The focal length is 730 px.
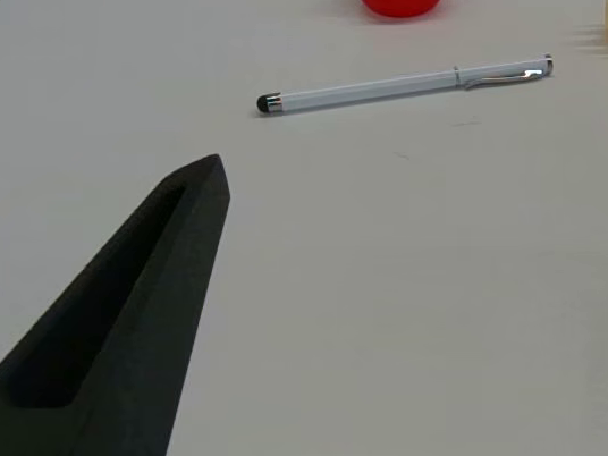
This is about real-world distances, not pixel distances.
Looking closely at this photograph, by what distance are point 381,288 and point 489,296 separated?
37 millimetres

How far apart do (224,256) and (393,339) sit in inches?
2.96

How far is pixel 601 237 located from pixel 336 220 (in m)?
0.10

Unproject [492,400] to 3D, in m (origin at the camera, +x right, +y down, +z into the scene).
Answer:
(0.056, 0.052, 0.213)

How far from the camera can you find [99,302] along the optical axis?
0.10 meters

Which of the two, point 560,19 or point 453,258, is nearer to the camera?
point 453,258

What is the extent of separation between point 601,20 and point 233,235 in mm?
231

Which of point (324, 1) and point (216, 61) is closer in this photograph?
point (216, 61)

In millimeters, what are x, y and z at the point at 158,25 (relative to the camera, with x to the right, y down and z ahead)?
(-78, -112, 426)

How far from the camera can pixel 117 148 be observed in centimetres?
34.1

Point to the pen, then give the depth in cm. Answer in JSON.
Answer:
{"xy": [406, 86], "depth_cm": 33.8}

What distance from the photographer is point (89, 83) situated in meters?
0.39

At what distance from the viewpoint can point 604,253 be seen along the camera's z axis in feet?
0.81

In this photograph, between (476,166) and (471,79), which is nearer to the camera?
(476,166)

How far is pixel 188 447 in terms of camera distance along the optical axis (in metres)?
0.22

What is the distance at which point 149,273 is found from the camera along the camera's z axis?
0.315ft

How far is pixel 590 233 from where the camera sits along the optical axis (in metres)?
0.26

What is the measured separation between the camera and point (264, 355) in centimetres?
24.2
